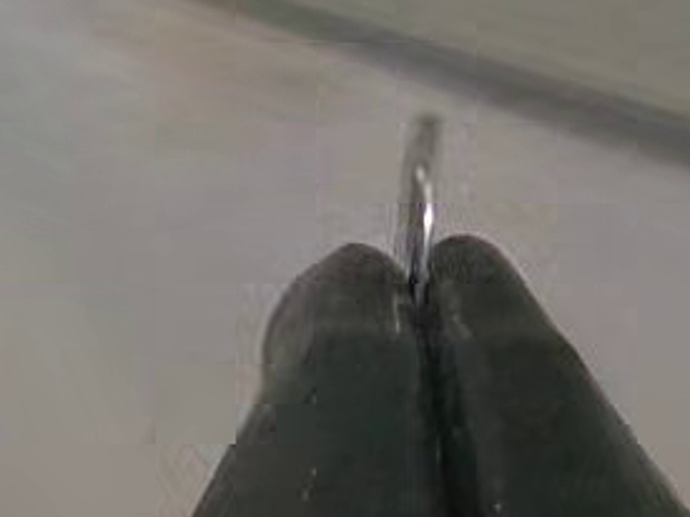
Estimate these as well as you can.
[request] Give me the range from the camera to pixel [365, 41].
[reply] 27.1 cm
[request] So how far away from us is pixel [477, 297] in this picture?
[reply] 8.2 cm
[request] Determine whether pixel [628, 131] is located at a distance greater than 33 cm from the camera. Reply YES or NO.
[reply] NO
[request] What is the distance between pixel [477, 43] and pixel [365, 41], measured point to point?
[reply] 3.2 cm
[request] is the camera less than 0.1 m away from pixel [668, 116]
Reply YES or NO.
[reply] NO
